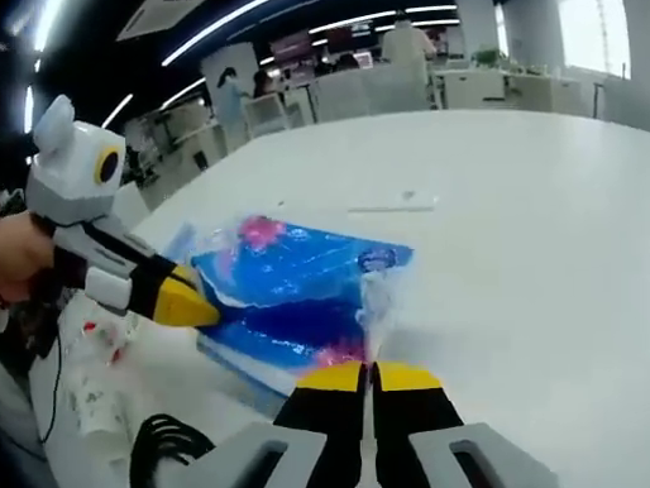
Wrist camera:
[request] Which is farther away in this picture, the spot at pixel <383, 377> or the spot at pixel <505, 411>?
[1] the spot at pixel <383, 377>
[2] the spot at pixel <505, 411>
[reply] [2]
[request] At what distance from the camera does the spot at pixel <334, 37> appear?
[1] 1458 mm
[2] 2535 mm
[reply] [2]
[request] Tell me if the spot at pixel <243, 164> is farther away than the spot at pixel <148, 256>.
[1] Yes
[2] No
[reply] [1]
[request] Say whether the spot at pixel <342, 195> sits closer to the lens than the spot at pixel <157, 273> does.
[1] Yes
[2] No
[reply] [2]
[request] Estimate the true distance between the spot at pixel <334, 37> and the spot at pixel <243, 164>.
[1] 846 mm
[2] 2915 mm
[3] 1571 mm
[reply] [2]
